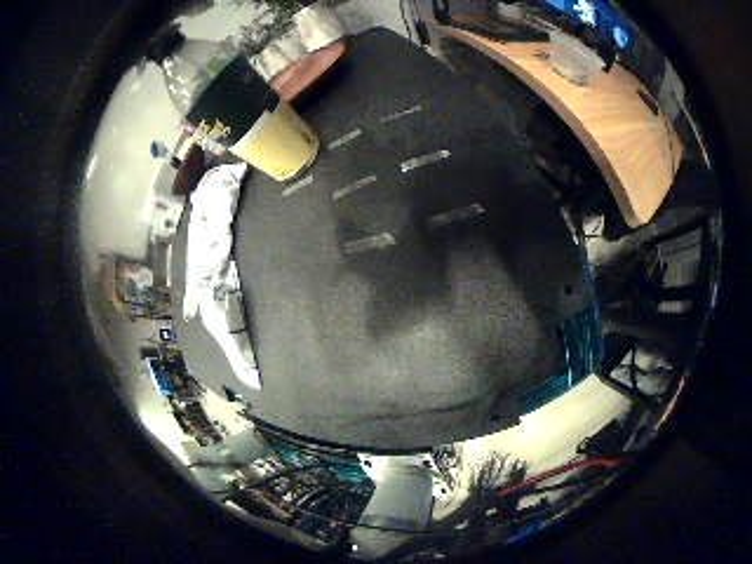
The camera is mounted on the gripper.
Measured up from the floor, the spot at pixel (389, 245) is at 0.0 centimetres.
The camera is 14.3 centimetres above the floor.
